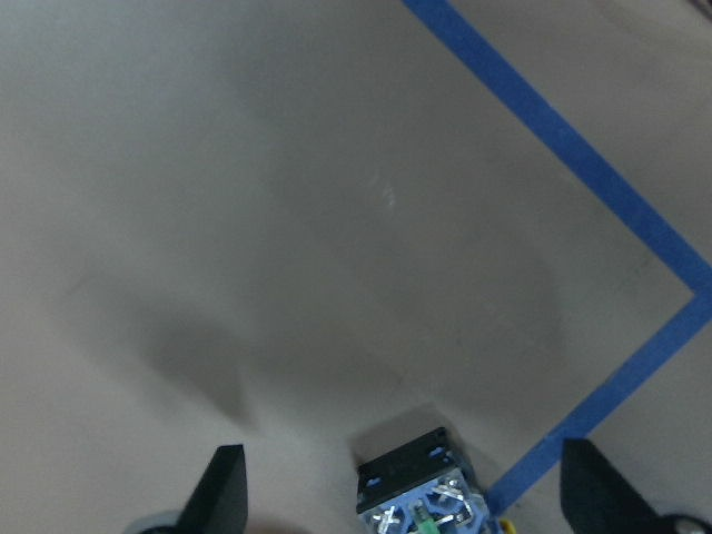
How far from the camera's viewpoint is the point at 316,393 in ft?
0.571

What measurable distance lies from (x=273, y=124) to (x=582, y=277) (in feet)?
0.368

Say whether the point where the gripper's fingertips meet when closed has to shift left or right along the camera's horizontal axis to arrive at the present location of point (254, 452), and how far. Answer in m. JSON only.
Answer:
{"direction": "left", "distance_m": 0.048}

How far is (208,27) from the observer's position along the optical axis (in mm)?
161

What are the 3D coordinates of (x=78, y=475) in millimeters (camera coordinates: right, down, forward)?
(-97, 71, 177)

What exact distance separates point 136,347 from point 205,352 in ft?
0.076

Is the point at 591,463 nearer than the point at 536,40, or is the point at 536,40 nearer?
the point at 591,463

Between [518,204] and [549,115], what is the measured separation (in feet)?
0.097

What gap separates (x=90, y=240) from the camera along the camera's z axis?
168mm

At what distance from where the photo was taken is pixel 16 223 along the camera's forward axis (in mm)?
168

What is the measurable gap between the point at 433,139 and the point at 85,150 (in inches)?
4.40

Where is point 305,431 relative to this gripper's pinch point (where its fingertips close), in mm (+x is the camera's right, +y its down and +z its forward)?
(-31, -2, 15)

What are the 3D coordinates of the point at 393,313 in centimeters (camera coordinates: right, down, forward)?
(1.1, 1.5, 17.1)

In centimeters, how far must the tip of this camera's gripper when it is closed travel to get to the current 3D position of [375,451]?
1.8

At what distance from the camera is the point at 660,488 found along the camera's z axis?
17.8 cm

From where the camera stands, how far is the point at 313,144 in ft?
0.542

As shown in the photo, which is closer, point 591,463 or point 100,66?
point 591,463

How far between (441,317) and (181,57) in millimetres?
118

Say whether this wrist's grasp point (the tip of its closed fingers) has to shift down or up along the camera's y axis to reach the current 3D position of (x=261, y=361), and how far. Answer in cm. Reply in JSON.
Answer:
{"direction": "up", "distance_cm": 2.7}

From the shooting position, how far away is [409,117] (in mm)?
164

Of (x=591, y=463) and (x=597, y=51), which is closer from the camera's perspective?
(x=591, y=463)

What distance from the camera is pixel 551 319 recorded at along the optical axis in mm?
171

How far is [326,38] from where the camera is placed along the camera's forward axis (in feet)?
0.531

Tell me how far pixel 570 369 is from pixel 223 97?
144mm

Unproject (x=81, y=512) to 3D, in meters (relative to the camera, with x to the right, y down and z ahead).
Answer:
(-0.097, 0.085, 0.179)
